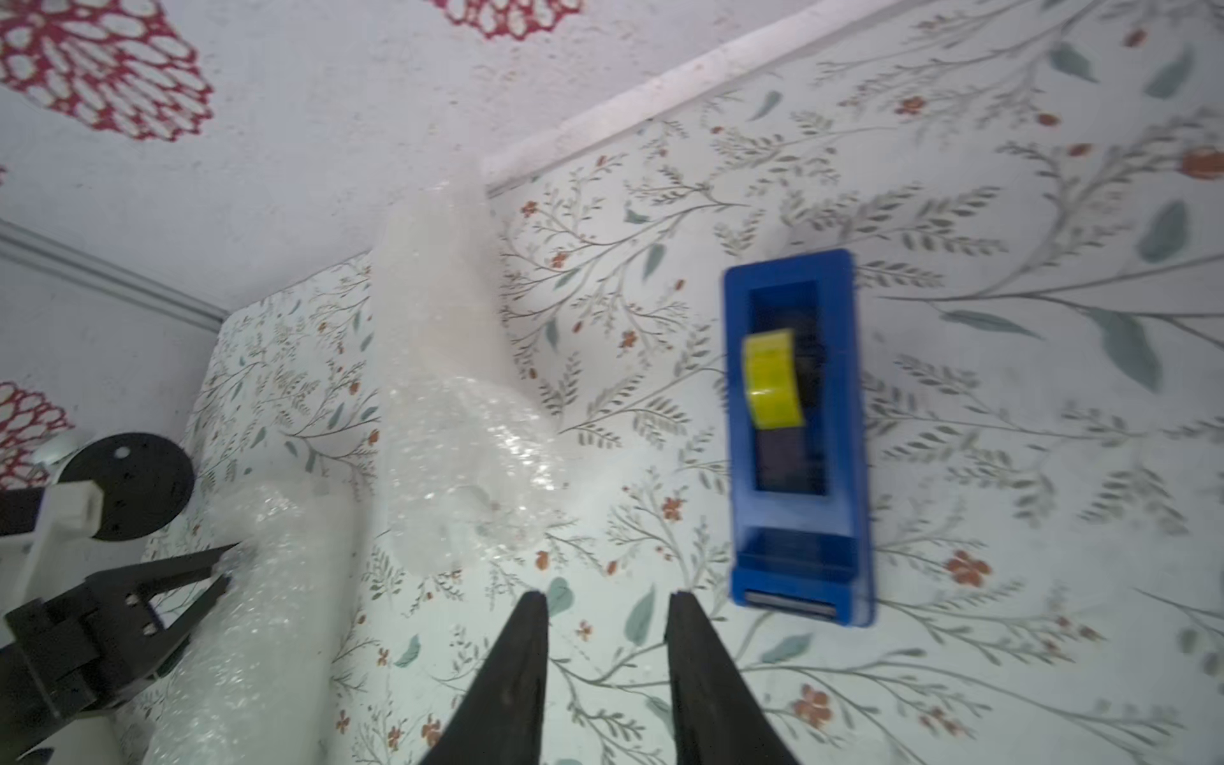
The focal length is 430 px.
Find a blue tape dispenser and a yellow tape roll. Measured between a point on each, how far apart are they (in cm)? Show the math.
Blue tape dispenser: at (797, 452), depth: about 18.6 cm
Yellow tape roll: at (771, 389), depth: about 17.5 cm
Gap in the image plane: about 3.0 cm
Depth gap = 18.6 - 17.5 = 1.1 cm
Straight-line distance = sqrt(gap in the image plane^2 + depth gap^2) = sqrt(3.0^2 + 1.1^2) = 3.2 cm
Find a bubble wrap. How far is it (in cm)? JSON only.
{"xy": [244, 713], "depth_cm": 27.7}
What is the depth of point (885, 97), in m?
0.276
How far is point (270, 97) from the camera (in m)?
0.395
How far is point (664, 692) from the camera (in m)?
0.231
